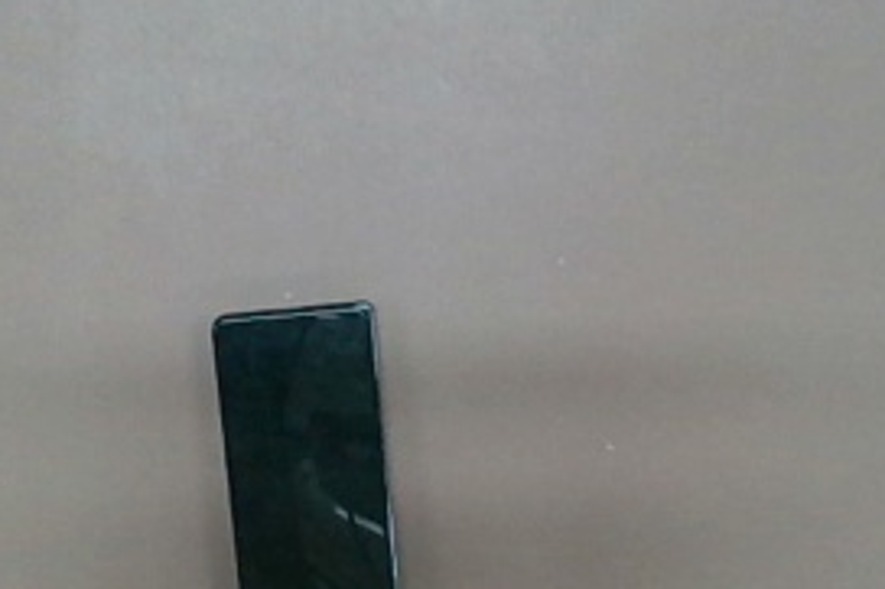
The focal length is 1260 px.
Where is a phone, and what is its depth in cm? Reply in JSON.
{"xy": [300, 401], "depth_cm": 56.0}
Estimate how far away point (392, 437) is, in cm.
57.1
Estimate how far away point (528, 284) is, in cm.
56.2
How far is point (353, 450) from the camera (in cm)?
56.2
